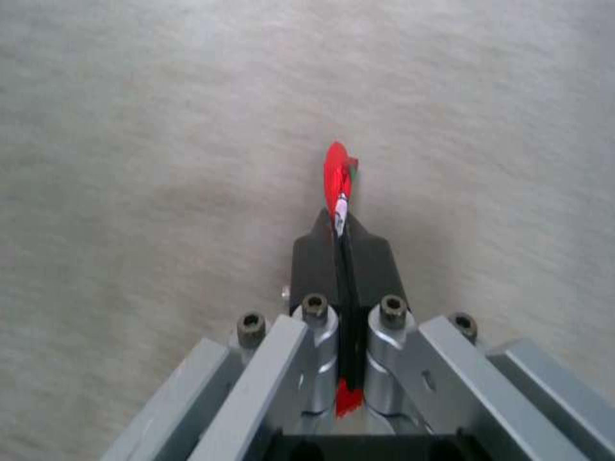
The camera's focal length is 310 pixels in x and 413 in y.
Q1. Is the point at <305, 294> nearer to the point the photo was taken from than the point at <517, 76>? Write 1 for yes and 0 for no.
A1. 1

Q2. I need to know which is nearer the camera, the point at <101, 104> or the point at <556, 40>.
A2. I'd say the point at <101, 104>.

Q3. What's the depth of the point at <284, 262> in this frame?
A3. Estimated at 14.1 cm.

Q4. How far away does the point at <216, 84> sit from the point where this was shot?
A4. Looks like 14.5 cm.

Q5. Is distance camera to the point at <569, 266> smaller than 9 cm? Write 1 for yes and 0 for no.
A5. 0

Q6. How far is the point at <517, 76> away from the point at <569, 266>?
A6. Looks like 7.9 cm.

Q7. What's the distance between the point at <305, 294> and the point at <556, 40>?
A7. 18.2 cm

